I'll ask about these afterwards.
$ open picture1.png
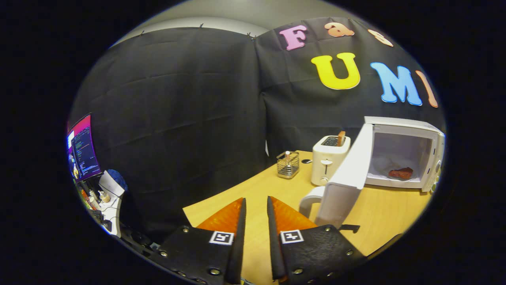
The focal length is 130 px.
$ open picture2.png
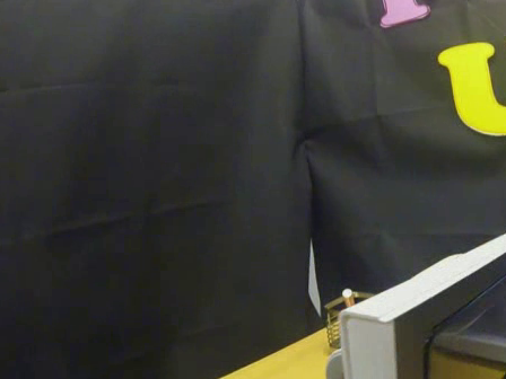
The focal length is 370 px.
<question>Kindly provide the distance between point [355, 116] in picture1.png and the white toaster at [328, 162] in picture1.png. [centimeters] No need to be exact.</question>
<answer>49 centimeters.</answer>
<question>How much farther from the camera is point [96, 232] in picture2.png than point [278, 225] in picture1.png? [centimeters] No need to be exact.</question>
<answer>69 centimeters.</answer>
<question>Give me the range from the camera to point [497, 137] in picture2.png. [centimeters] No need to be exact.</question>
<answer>73 centimeters.</answer>
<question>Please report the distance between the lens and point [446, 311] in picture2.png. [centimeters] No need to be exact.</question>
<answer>16 centimeters.</answer>
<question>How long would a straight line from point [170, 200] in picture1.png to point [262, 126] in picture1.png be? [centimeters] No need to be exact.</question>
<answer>87 centimeters.</answer>
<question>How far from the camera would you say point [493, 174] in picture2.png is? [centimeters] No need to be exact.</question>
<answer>73 centimeters.</answer>
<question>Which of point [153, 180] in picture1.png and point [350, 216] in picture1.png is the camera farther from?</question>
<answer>Point [153, 180] in picture1.png.</answer>
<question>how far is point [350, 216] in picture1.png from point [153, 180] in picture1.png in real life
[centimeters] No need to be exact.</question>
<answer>89 centimeters.</answer>
